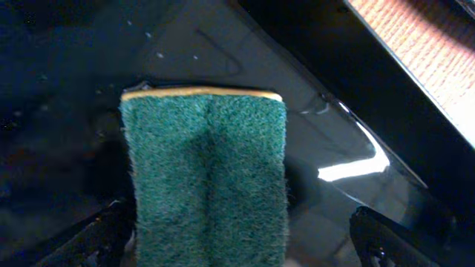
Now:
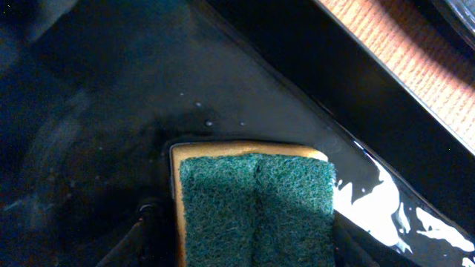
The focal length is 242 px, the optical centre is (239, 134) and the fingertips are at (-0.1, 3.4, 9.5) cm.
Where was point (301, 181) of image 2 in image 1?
[251, 119]
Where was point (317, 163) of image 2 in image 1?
[267, 101]
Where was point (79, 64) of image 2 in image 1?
out of view
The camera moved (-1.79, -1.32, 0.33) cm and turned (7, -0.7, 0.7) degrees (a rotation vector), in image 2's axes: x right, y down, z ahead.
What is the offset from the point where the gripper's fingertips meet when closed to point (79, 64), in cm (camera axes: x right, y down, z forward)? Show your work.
In image 1: out of view, so can't triangulate
Depth ≈ 9.4 cm
Right of the camera = (x - centre x) × depth / focal length = (79 - 239) × 9.4 / 242 = -6.2 cm
Down from the camera = (y - centre y) × depth / focal length = (64 - 134) × 9.4 / 242 = -2.7 cm
From the fingertips = (right, down, depth) - fingertips = (-6.2, -2.7, 9.4) - (-0.1, 3.4, 9.5) = (-6.1, -6.1, -0.1) cm
If I closed now, would that point be between the fingertips? no
